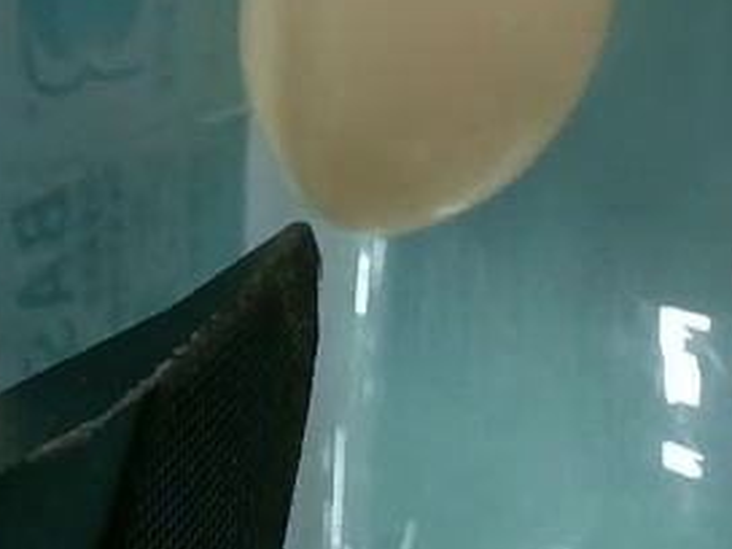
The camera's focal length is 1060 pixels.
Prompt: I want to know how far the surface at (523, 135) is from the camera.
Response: 14.0 centimeters

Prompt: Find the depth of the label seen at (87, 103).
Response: 13.0 centimeters

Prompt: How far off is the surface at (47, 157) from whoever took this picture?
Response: 13.0 centimeters

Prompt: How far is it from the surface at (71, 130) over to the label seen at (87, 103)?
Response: 0.4 centimeters

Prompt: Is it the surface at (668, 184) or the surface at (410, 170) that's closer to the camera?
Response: The surface at (410, 170)

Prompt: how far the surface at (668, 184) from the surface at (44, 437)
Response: 11.1 centimeters

